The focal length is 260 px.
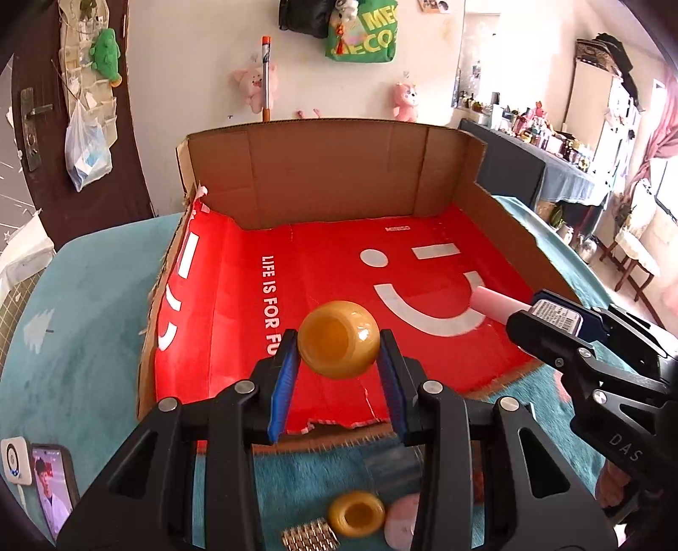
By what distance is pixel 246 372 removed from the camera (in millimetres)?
187

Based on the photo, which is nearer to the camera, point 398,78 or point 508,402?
point 508,402

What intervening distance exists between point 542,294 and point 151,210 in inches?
64.51

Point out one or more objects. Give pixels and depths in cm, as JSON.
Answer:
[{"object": "red cardboard tray", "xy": [237, 321], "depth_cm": 22.0}]

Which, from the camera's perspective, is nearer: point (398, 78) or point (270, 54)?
point (270, 54)

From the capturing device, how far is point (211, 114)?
98.9 centimetres

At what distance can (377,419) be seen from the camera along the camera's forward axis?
15.6 cm

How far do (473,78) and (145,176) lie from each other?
1.990 meters

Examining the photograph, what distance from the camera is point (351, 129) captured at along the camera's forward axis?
262 millimetres

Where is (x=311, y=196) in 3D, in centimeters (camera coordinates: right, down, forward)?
(-3.1, -9.2, 31.1)

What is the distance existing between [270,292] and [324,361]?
0.163m

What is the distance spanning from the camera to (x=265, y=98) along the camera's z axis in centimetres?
92.8

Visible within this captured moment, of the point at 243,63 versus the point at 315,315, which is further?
the point at 243,63

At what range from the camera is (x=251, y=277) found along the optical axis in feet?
0.867

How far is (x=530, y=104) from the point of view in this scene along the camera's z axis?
4.111ft

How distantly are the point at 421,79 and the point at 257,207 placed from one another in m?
1.362

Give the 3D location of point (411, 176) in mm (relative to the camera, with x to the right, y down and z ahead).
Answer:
(98, -124, 319)

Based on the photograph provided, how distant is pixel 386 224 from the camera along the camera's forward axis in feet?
1.139
